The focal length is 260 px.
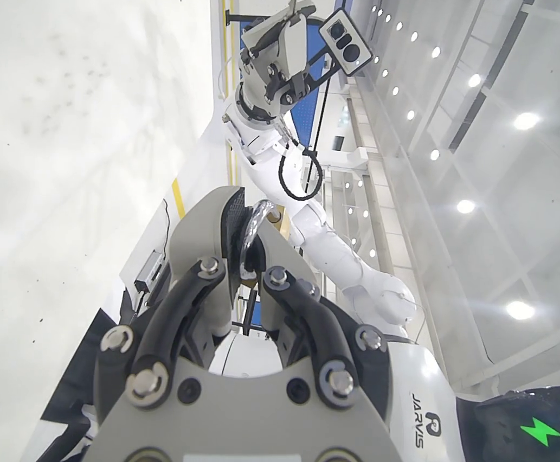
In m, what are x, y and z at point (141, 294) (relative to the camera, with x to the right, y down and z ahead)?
(-0.979, 0.453, 1.766)

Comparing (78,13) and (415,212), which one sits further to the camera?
(415,212)

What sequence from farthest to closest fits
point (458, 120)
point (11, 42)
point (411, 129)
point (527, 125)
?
point (411, 129) → point (458, 120) → point (527, 125) → point (11, 42)

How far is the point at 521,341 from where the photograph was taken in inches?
231.12

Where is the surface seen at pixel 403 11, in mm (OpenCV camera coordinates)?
(4357, -7619, 8551)

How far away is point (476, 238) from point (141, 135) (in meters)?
8.356

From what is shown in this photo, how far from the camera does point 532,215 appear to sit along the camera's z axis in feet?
19.222

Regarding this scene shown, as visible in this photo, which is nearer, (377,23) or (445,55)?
(445,55)

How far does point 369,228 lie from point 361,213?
20.97 inches

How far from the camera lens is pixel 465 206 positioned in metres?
7.207

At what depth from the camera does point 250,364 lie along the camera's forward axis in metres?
0.502

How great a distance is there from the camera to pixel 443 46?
7481mm

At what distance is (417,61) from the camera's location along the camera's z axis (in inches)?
323.99

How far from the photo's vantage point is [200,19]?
0.449 meters

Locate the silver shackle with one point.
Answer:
(259, 212)

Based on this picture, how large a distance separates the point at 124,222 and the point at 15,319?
17.1 centimetres

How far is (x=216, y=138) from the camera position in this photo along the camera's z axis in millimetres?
2940

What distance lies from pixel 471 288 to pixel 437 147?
4.041 m
